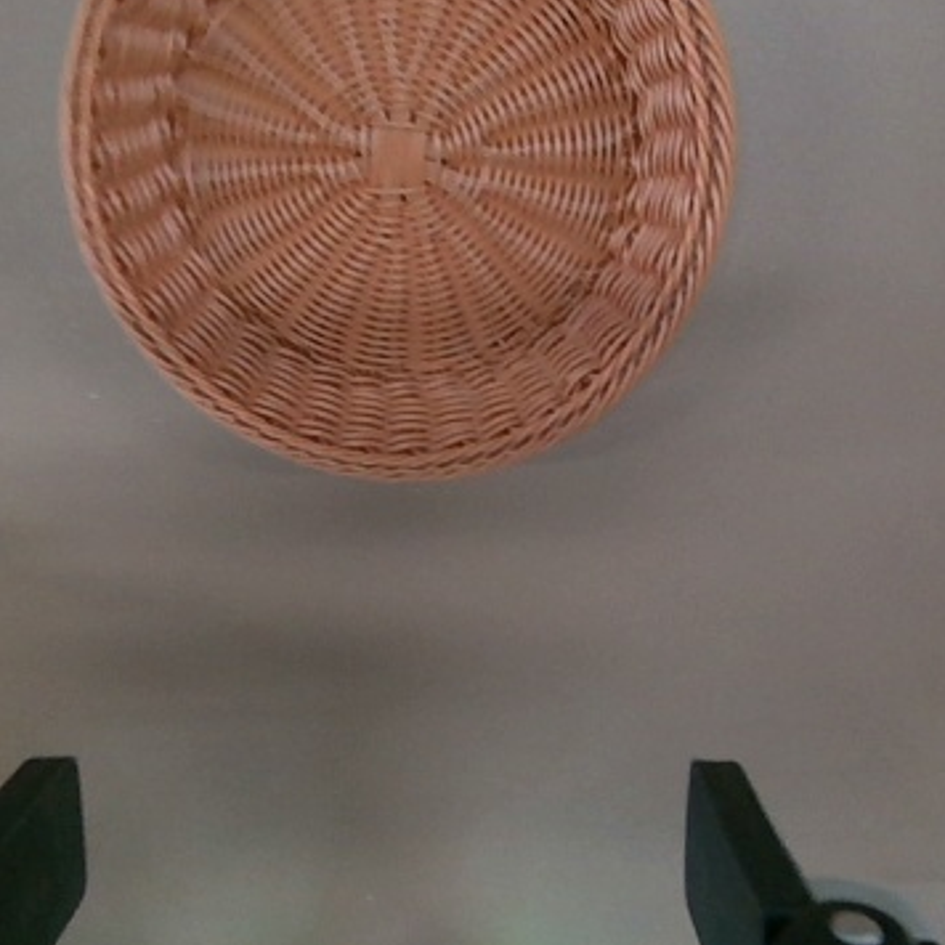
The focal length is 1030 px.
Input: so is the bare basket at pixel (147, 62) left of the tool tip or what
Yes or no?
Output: yes
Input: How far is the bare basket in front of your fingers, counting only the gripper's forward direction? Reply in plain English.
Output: Approximately 0.333 meters.
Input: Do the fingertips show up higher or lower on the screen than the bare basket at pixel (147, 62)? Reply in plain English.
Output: In the image, the fingertips appear lower than the bare basket at pixel (147, 62).
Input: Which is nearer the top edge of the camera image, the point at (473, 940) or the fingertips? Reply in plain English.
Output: The fingertips are nearer the top of the camera image than the point at (473, 940).
